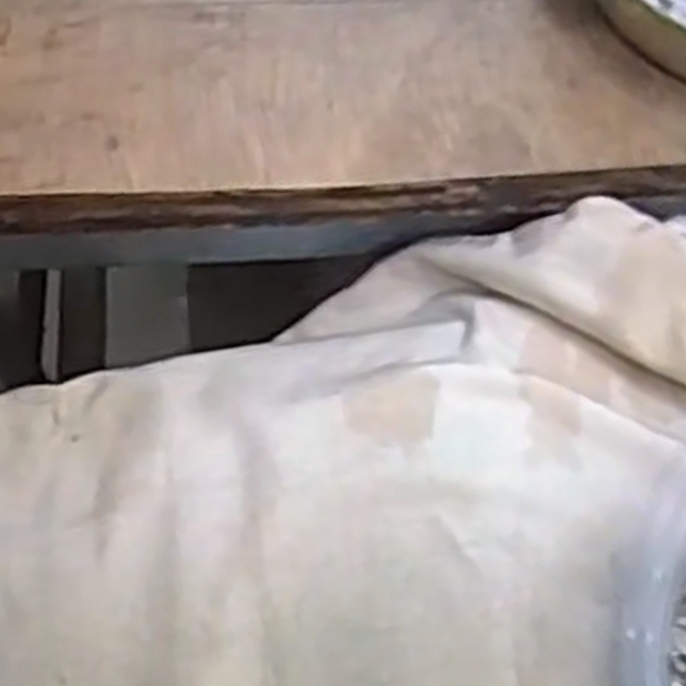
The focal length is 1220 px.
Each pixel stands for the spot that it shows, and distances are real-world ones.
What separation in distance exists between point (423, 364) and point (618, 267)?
50 millimetres

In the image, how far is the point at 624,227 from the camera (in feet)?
0.911

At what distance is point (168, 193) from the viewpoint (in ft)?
0.878

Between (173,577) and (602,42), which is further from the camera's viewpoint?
(602,42)

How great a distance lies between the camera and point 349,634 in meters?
0.246

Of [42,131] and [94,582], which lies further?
[42,131]

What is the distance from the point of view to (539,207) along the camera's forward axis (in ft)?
0.935

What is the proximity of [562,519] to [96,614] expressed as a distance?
0.099 meters

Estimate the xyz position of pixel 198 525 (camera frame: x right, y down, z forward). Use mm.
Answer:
(-30, 38, 256)

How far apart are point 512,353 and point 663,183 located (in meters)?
0.053

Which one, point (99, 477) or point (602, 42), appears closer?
point (99, 477)

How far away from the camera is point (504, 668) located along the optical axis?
24.3cm

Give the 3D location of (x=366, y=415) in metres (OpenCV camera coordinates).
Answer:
(0.005, 0.016, 0.269)

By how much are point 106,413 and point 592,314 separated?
11.3 cm

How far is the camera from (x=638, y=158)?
10.93 inches

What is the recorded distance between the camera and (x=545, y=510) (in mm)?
262

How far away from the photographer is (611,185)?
11.02 inches

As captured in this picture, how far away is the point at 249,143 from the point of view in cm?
27.5

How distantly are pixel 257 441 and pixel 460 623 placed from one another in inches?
2.32

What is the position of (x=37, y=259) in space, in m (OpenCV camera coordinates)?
(-0.080, -0.022, 0.326)

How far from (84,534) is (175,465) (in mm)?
24
